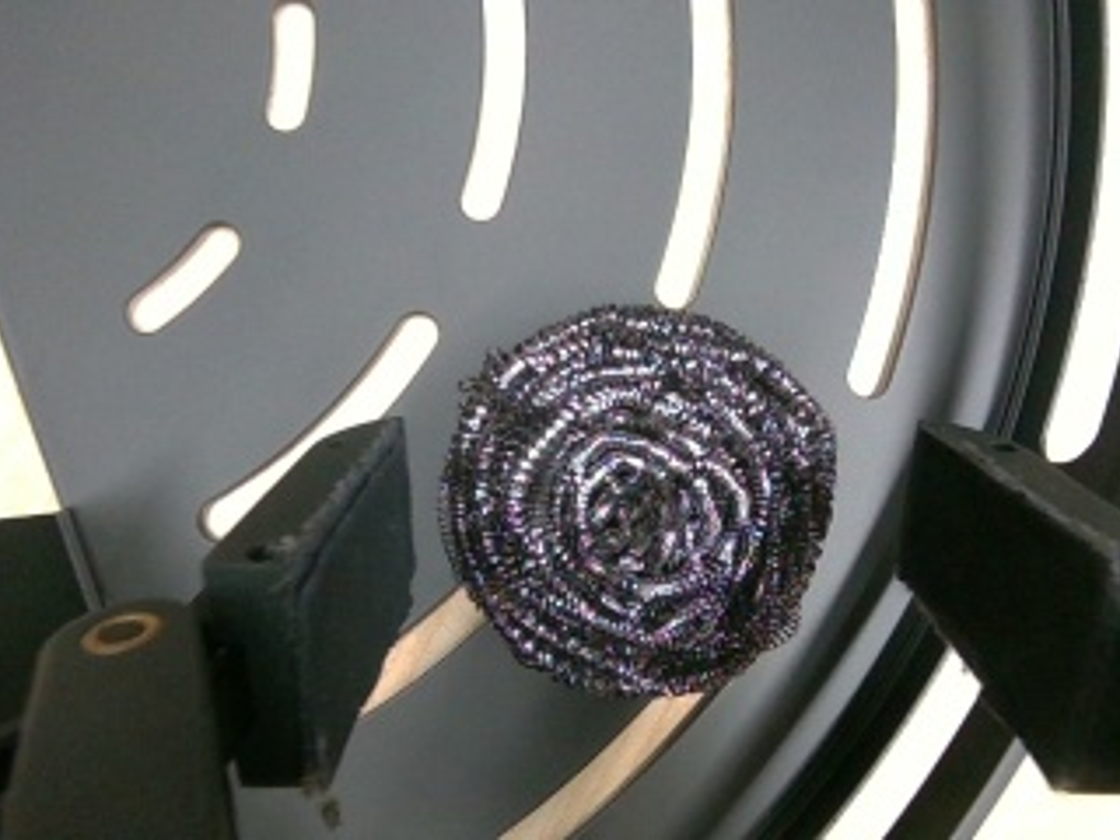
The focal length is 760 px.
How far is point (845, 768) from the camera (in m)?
0.14
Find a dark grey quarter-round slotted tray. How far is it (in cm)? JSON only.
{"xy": [92, 96], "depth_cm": 14.4}
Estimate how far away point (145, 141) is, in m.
0.14
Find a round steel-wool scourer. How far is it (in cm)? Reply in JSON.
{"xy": [638, 470], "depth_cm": 10.4}
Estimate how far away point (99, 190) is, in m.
0.14
